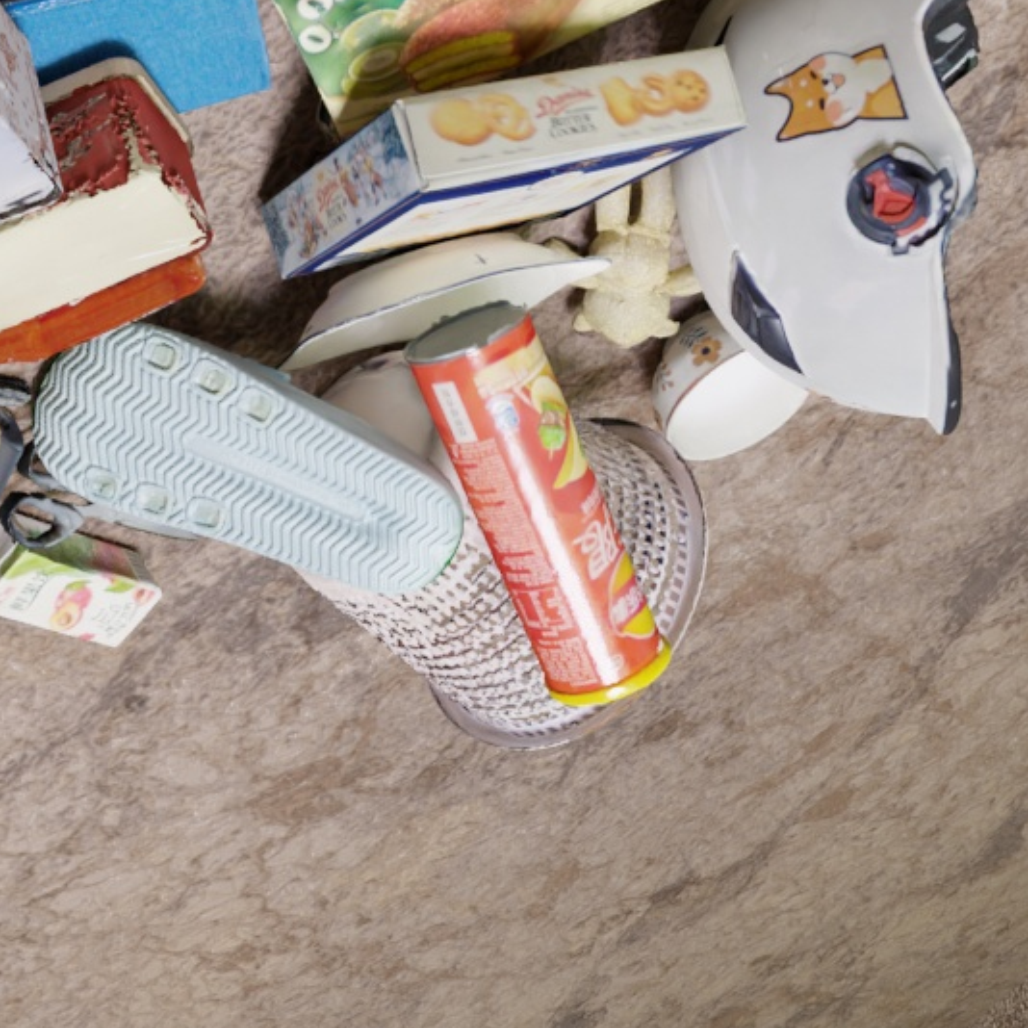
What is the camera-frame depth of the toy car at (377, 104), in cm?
90.4
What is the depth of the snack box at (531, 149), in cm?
88.0
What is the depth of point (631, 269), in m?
1.006
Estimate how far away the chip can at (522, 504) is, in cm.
94.2
